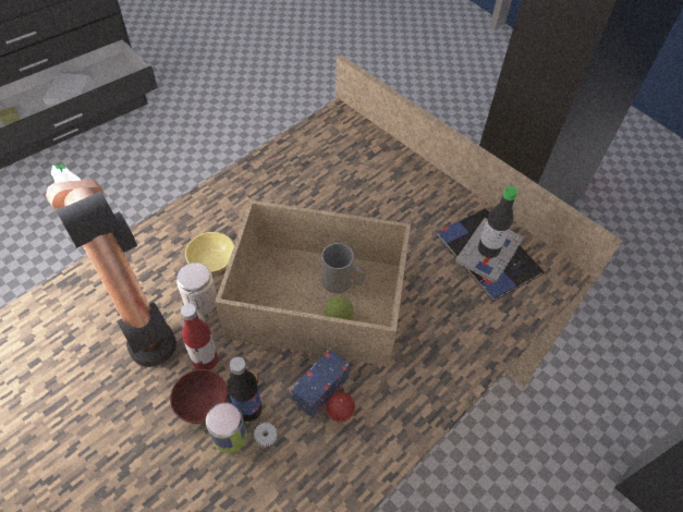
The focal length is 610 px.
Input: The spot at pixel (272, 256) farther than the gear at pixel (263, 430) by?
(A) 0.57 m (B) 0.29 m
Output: B
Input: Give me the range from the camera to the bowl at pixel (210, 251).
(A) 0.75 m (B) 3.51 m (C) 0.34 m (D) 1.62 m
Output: D
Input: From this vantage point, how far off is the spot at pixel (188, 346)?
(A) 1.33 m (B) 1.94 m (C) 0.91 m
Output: A
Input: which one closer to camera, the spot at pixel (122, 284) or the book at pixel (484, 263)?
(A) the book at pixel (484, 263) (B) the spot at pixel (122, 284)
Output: B
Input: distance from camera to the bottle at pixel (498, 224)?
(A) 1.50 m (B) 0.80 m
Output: A
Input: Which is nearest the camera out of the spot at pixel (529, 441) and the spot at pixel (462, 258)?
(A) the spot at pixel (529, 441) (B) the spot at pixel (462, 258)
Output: B
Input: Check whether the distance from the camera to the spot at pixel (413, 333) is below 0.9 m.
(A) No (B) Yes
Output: A
